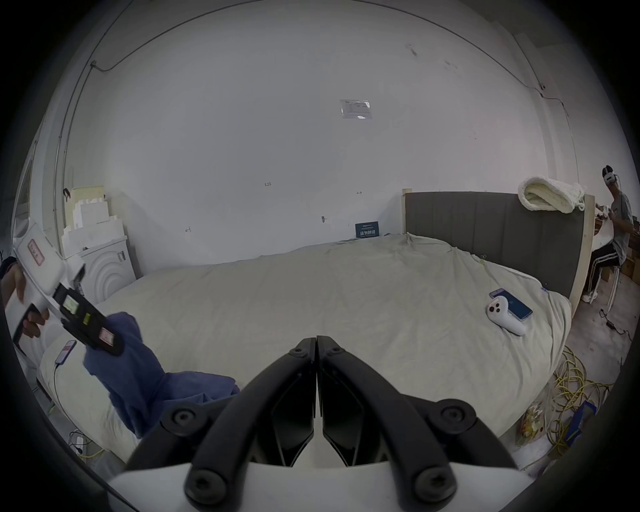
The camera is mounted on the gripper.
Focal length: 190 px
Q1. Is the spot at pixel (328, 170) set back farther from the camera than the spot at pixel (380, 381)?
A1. yes

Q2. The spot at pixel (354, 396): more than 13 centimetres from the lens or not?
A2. no

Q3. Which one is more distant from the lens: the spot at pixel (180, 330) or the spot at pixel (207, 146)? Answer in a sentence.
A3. The spot at pixel (207, 146) is farther.

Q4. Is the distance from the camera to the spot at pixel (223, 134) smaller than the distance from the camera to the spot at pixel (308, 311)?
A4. no

